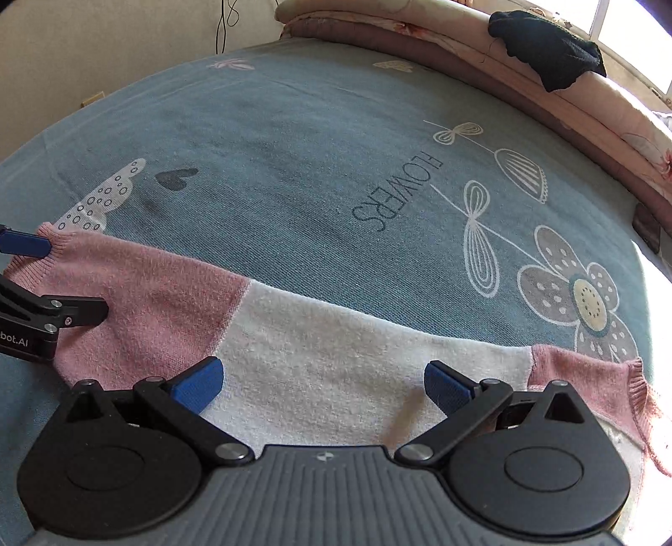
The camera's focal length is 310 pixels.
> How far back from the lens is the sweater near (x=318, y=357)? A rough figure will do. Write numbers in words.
Sixteen centimetres
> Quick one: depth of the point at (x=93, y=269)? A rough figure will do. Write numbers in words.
Eighteen centimetres
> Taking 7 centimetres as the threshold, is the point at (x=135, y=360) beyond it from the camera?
Yes
